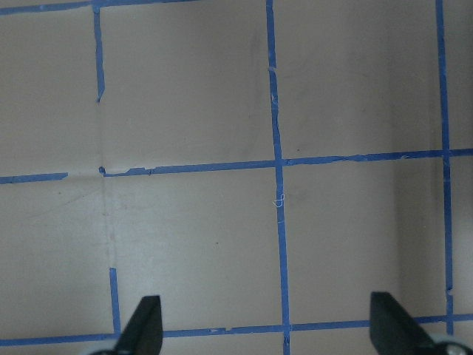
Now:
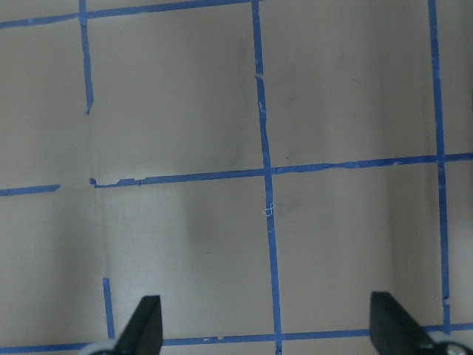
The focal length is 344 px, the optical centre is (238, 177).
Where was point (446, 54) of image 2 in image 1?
[451, 53]
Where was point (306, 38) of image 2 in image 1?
[318, 33]
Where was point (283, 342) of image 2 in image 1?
[291, 332]
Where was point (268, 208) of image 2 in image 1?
[278, 200]
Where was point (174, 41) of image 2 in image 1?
[188, 31]
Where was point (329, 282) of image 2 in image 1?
[337, 274]
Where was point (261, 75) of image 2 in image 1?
[273, 68]
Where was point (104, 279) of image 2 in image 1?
[111, 269]
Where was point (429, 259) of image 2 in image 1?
[433, 252]
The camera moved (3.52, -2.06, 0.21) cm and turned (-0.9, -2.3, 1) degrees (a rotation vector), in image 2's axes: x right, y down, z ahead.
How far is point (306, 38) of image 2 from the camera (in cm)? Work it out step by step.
In image 1: (318, 33)
Lens distortion: small
Without the rotation = (318, 33) rotated by (0.9, 2.3, -1) degrees = (331, 24)
Disparity in x = 331 - 306 = 25 px
Pixels from centre = 331 - 238 = 93 px
Depth = (focal length × move right - pixels from centre × move ahead) / disparity = (344 × 3.52 - 93 × 0.21) / 25 = (1210.88 - 19.53) / 25 = 1191.35 / 25 = 47.7 cm
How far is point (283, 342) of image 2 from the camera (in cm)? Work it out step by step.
In image 1: (291, 332)
Lens distortion: small
Without the rotation = (291, 332) rotated by (0.9, 2.3, -1) degrees = (307, 326)
Disparity in x = 307 - 283 = 24 px
Pixels from centre = 307 - 238 = 69 px
Depth = (focal length × move right - pixels from centre × move ahead) / disparity = (344 × 3.52 - 69 × 0.21) / 24 = (1210.88 - 14.49) / 24 = 1196.39 / 24 = 49.8 cm
